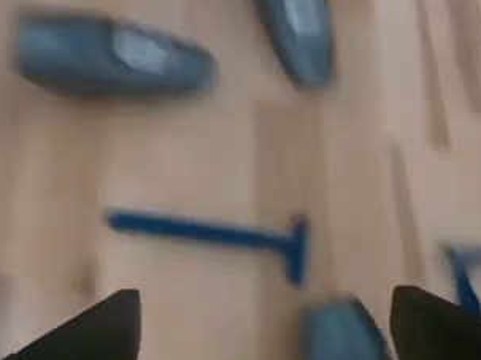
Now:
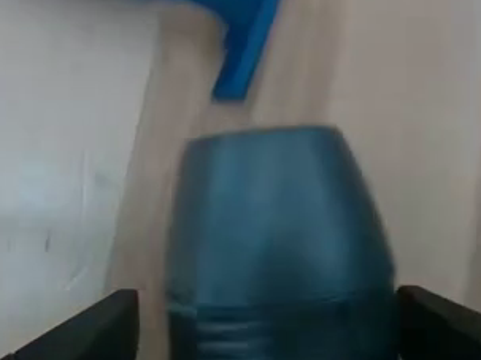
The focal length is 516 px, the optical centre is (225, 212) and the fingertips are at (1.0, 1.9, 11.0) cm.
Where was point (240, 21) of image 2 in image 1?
[295, 255]
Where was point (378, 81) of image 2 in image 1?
[353, 263]
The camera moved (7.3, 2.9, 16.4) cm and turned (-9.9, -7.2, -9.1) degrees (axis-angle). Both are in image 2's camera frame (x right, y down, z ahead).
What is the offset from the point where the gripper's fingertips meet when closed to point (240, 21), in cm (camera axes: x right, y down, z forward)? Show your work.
Same point in image 1: (295, 255)
Lens distortion: small
Without the rotation = (295, 255) rotated by (9.9, 7.2, 9.1) degrees = (361, 182)
Parallax in y = 182 - 21 = 161 px
Pixels from centre = 182 - 212 = -30 px
Depth = (focal length * move down - pixels from centre * move ahead) / parallax = (516 * 2.9 - (-30) * 16.4) / 161 = (1496.4 - (-492)) / 161 = 1988.4 / 161 = 12.4 cm
Right of the camera = (x - centre x) * depth / focal length = (240 - 225) * 12.4 / 516 = 0.4 cm
Down from the camera = (y - centre y) * depth / focal length = (21 - 212) * 12.4 / 516 = -4.6 cm
From the fingertips = (right, down, depth) - fingertips = (0.4, -4.6, 12.4) - (1.0, 1.9, 11.0) = (-0.6, -6.5, 1.4) cm
Would the fingertips close on that exact spot? no
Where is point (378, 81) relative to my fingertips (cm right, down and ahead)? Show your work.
Same point in image 1: (353, 263)
Lens distortion: small
Without the rotation = (353, 263) rotated by (9.9, 7.2, 9.1) degrees = (420, 200)
Parallax in y = 200 - 81 = 119 px
Pixels from centre = 200 - 212 = -12 px
Depth = (focal length * move down - pixels from centre * move ahead) / parallax = (516 * 2.9 - (-12) * 16.4) / 119 = (1496.4 - (-196.8)) / 119 = 1693.2 / 119 = 14.2 cm
Right of the camera = (x - centre x) * depth / focal length = (378 - 225) * 14.2 / 516 = 4.2 cm
Down from the camera = (y - centre y) * depth / focal length = (81 - 212) * 14.2 / 516 = -3.6 cm
From the fingertips = (right, down, depth) - fingertips = (4.2, -3.6, 14.2) - (1.0, 1.9, 11.0) = (3.2, -5.5, 3.2) cm
Would the fingertips close on that exact spot? no
